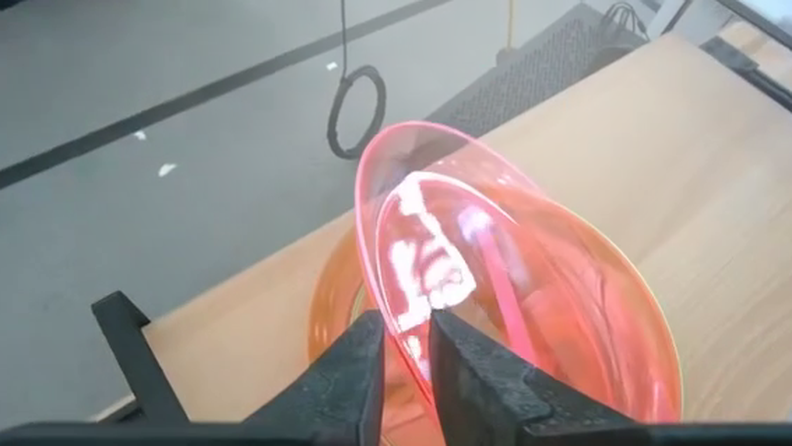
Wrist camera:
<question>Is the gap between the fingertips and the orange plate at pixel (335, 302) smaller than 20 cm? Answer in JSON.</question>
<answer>{"answer": true}</answer>
